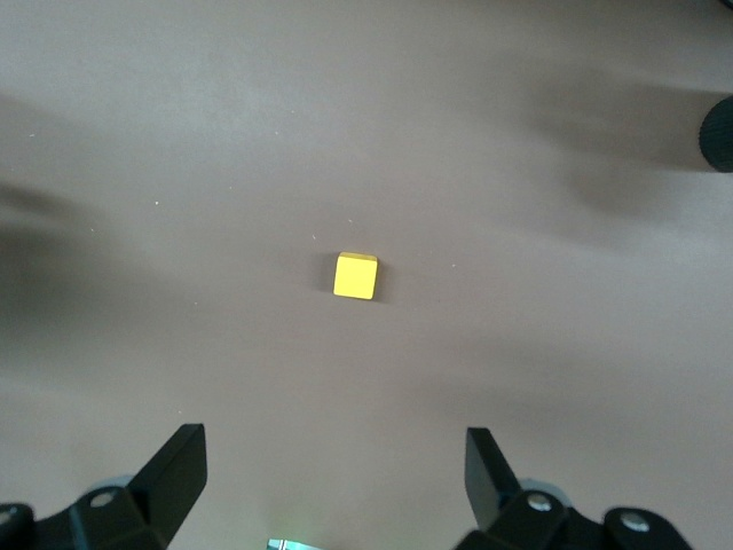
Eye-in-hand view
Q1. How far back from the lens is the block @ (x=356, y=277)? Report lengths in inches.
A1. 22.0 inches

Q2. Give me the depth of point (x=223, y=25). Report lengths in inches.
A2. 21.8 inches

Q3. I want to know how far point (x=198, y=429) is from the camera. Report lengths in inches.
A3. 5.7 inches

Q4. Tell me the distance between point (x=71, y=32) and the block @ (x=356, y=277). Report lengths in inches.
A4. 19.0 inches

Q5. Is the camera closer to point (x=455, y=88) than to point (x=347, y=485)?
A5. Yes

